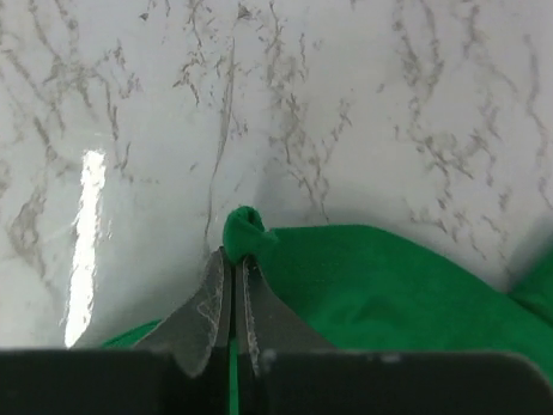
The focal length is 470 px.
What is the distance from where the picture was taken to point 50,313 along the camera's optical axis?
0.621ft

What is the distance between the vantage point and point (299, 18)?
174 millimetres

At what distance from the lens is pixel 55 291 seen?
7.38 inches

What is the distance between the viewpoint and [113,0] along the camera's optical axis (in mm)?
167

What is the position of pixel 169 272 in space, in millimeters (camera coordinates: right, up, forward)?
(-44, -26, 190)

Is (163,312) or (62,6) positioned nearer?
(62,6)

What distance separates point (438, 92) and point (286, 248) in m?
0.084

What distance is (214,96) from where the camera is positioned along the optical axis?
0.580 ft

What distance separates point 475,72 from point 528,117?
28 millimetres

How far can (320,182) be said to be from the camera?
0.187m

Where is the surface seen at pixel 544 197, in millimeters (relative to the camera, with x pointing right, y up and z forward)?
(108, 4, 196)

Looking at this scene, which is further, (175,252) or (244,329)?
(175,252)

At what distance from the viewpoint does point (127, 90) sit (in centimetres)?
17.4

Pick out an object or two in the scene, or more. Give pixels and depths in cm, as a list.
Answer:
- shirt (397, 294): 19.0 cm

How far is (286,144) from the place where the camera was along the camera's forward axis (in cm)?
18.3

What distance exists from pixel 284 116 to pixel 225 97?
2.4 cm

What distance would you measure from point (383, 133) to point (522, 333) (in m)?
0.100

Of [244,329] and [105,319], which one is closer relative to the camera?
[244,329]
